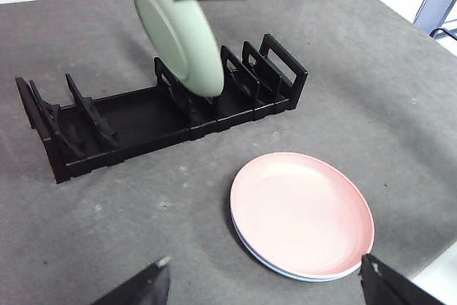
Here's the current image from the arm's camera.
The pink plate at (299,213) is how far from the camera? 526 mm
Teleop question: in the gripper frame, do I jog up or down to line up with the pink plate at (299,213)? down
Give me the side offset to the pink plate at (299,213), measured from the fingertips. 45 mm to the right
